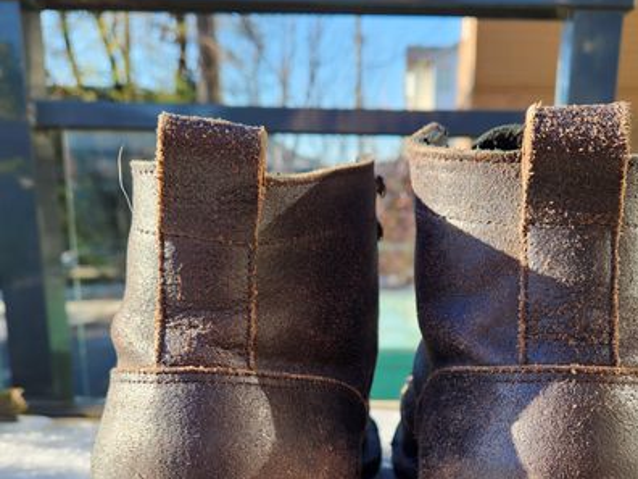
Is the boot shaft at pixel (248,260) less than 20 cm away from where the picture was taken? no
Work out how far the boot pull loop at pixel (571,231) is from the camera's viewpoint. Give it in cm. 35.0 cm
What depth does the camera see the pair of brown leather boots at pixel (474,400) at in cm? 36.6 cm
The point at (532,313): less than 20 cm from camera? no
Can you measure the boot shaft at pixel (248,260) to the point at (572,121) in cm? 11.4 cm
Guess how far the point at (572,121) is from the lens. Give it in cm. 34.1 cm
